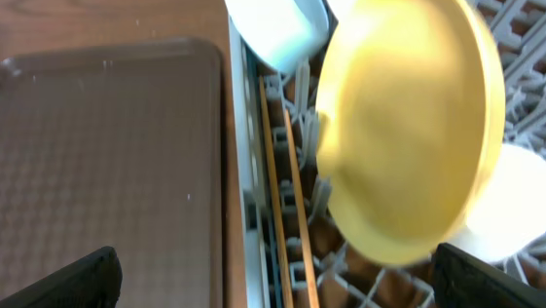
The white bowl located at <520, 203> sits 0.179 m from the camera.
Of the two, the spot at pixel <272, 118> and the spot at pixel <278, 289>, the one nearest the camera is the spot at pixel <278, 289>.
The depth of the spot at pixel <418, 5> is 0.191 m.
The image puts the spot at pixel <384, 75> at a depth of 0.234 m.
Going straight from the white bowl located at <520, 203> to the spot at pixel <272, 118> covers 0.224 m.
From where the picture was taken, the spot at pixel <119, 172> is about 0.332 m away.
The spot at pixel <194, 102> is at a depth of 0.362 m.
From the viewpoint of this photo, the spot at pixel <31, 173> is 0.337 m away.
